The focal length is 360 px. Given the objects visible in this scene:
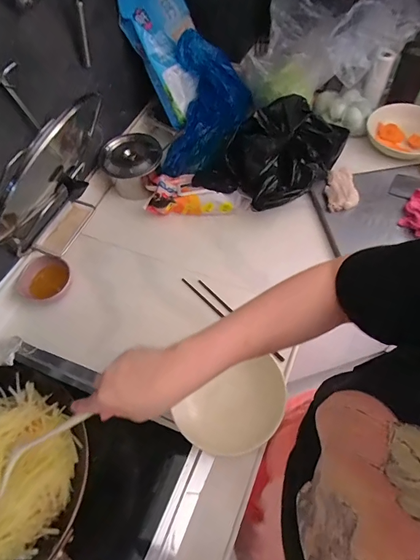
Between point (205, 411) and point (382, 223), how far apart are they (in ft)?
1.907

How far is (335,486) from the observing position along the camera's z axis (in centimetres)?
29.1

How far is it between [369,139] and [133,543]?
104.0cm

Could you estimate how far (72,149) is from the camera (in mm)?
749

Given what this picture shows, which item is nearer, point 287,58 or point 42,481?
point 42,481

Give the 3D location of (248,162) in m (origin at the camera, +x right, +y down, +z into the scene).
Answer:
(0.091, -0.274, 0.833)

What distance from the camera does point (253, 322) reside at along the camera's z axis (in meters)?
0.406

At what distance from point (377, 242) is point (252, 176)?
12.71 inches

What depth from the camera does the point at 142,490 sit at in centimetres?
70.5

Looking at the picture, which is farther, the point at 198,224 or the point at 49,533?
the point at 198,224

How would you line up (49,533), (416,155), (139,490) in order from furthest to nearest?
(416,155) > (139,490) > (49,533)

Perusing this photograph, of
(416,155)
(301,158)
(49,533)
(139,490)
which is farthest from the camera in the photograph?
(416,155)

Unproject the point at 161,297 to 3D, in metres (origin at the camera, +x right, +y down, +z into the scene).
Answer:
(-0.107, 0.038, 0.783)

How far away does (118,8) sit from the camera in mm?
808

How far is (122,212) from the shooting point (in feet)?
2.819

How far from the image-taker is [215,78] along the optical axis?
3.090ft

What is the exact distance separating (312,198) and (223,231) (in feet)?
0.737

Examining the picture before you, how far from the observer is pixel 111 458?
0.707 metres

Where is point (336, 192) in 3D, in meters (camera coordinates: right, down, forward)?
(0.300, -0.208, 0.851)

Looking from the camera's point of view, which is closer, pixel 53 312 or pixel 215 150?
pixel 53 312

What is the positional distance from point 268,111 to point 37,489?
811 millimetres

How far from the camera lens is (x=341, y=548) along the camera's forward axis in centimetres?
26.7

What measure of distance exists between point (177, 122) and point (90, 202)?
340 millimetres
